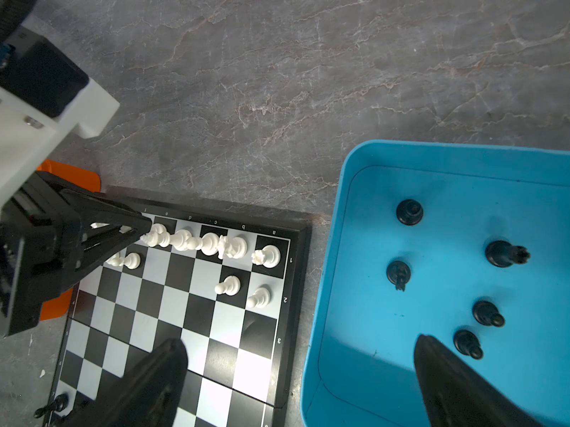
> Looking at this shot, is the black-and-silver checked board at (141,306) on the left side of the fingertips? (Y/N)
Y
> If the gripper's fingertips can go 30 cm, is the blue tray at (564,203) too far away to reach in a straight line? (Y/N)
N
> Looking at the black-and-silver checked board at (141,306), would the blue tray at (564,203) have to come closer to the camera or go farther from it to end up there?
Farther
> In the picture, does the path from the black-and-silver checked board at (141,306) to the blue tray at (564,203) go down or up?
Up
